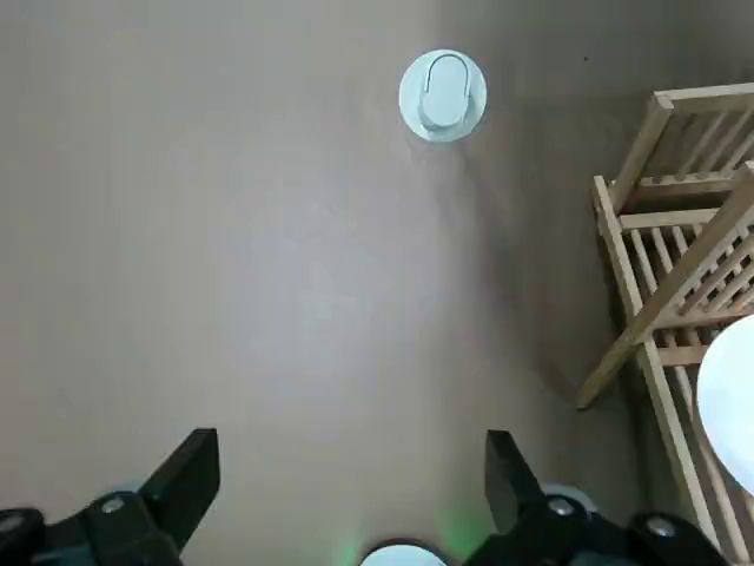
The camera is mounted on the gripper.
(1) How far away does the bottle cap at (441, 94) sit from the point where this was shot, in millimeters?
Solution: 293 mm.
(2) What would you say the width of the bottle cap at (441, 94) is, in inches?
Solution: 2.4 in.
